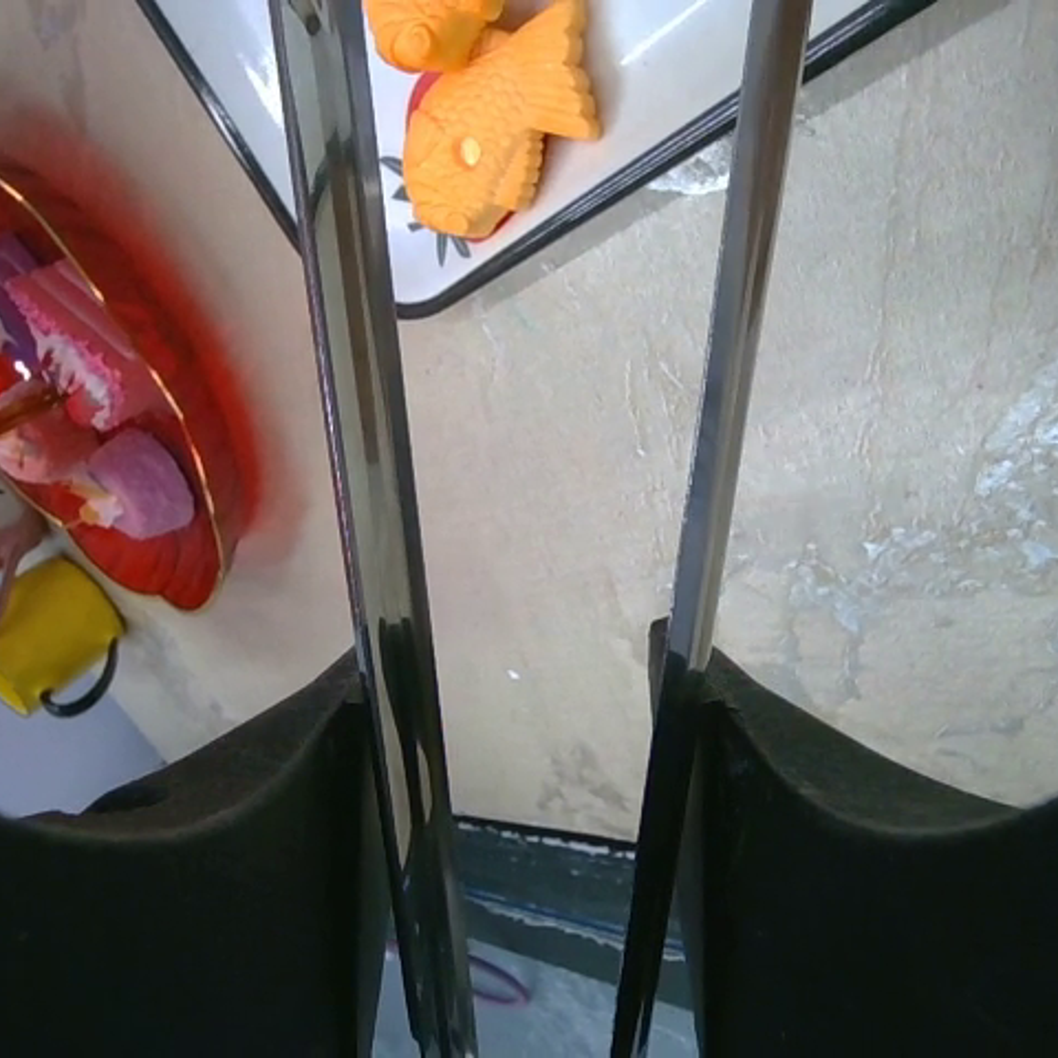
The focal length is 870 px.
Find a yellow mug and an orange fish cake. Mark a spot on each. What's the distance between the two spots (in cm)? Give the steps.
Yellow mug: at (58, 622), depth ≈ 60.2 cm
Orange fish cake: at (479, 126), depth ≈ 19.9 cm
Difference in the image plane ≈ 35.8 cm
Depth difference = 60.2 − 19.9 = 40.3 cm
Distance = √(difference in the image plane² + depth difference²) = √(35.8² + 40.3²) = 53.9 cm
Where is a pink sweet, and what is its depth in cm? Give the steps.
Pixel: (133, 468)
Edges: (108, 441), (155, 536)
Apparent span = √((155 − 108)² + (536 − 441)²) = 106 px
Real span ≈ 5.1 cm
Depth = focal length × real span / apparent span = 870 × 5.1 / 106 = 41.9 cm
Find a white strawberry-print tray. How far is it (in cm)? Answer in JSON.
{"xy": [662, 56], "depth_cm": 18.1}
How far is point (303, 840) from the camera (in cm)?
7.4
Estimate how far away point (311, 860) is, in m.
0.076
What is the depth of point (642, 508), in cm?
26.8
